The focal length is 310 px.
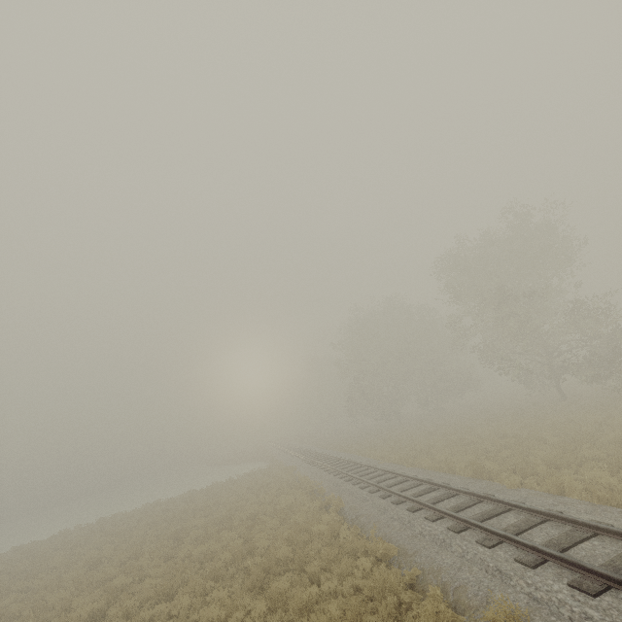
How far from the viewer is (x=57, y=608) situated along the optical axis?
1136 centimetres

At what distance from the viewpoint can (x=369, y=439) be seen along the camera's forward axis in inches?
1350

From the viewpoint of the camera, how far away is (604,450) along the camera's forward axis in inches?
507

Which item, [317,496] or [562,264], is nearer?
[317,496]

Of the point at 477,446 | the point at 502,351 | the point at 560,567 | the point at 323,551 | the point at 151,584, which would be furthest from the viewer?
the point at 502,351

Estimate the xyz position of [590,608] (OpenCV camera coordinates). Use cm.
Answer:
(466, 497, 519)

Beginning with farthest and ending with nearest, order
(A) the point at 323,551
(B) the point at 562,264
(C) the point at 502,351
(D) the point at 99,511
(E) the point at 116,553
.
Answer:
1. (D) the point at 99,511
2. (C) the point at 502,351
3. (B) the point at 562,264
4. (E) the point at 116,553
5. (A) the point at 323,551

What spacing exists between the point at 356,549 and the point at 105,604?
9.04 m

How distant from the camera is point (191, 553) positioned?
43.2 feet

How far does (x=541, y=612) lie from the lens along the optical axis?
554cm

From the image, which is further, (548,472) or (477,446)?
(477,446)

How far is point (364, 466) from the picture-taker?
2002cm

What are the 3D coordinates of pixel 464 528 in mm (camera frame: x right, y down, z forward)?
(4334, 6150, 8805)

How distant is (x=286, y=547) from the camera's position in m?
11.0

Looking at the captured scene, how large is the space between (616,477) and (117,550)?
22002mm

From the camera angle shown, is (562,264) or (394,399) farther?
(394,399)

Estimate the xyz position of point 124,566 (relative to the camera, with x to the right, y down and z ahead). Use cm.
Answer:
(-785, 1076, 1312)
